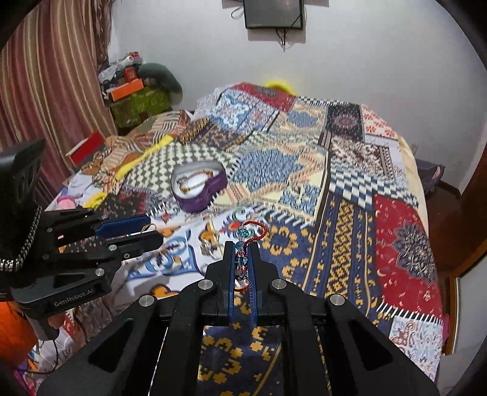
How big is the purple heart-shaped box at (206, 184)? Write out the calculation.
True span ≈ 9.6 cm
Edge pixels: (172, 191), (227, 181)
Span in the image = √((227 − 172)² + (191 − 181)²) = 56 px
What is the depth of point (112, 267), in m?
0.106
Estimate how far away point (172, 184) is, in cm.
31.4
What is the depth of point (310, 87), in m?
1.121
